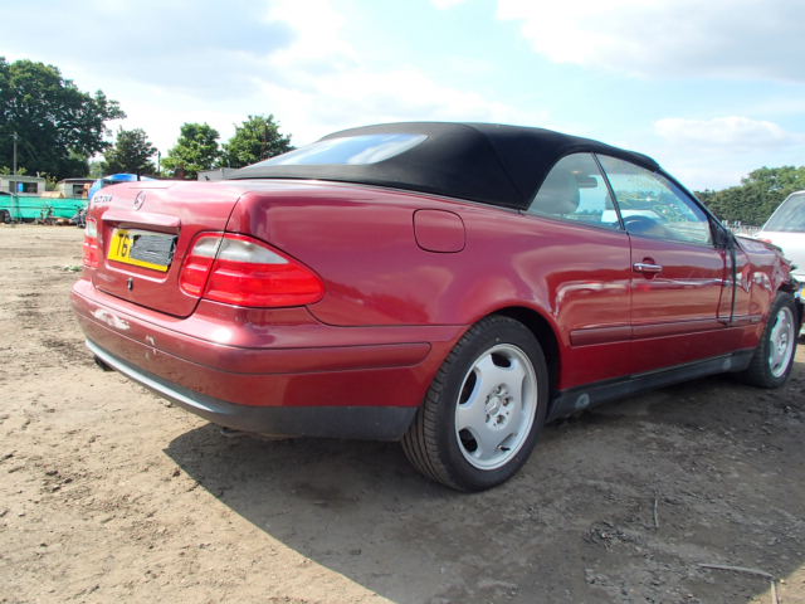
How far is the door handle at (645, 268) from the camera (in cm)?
275.4
